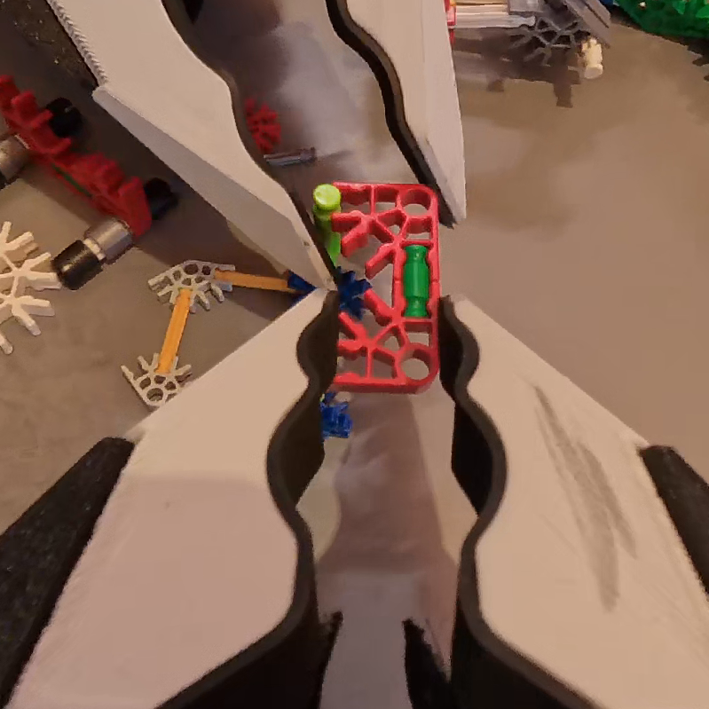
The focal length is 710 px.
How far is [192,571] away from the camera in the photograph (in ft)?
0.253

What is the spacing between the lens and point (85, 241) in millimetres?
192

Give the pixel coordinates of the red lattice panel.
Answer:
[388,291]

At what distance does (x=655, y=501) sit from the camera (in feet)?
0.275

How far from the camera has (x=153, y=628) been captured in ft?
0.232

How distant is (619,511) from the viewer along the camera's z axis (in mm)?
83

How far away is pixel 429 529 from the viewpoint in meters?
0.178

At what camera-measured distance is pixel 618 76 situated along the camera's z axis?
0.249 m

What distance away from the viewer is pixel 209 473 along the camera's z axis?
0.296 ft
